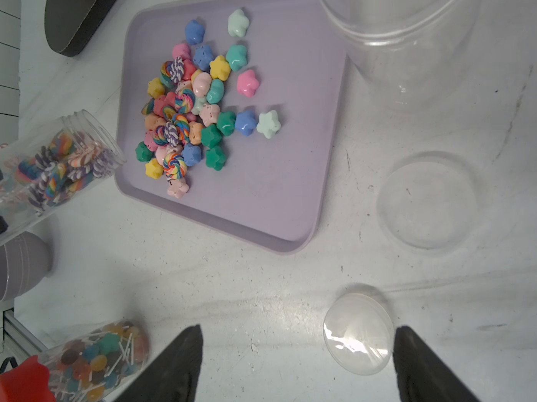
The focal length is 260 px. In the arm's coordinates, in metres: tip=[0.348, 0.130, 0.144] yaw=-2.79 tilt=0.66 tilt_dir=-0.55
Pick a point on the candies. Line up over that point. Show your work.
Candies: pixel (193, 111)
Going straight down, the gripper lands at: (367, 266)
Gap right in the picture ≈ -0.180 m
Gap up in the picture ≈ 0.140 m
Picture right, in the arm's axes = (cos(yaw), sin(yaw)) = (cos(-2.79), sin(-2.79)) = (-0.939, -0.344)
Picture up, in the arm's axes = (-sin(yaw), cos(yaw)) = (0.344, -0.939)
Move = gap right × picture right + gap up × picture up = -0.180 × (-0.939, -0.344) + 0.140 × (0.344, -0.939) = (0.217, -0.070) m
Goal = tip + move = (0.348, 0.130) + (0.217, -0.070) = (0.565, 0.060) m
Length of the move = √(0.217² + (-0.070)²) = 0.228 m
Lined up before the move (within 0.02 m)? 0.228 ≥ 0.02, so no
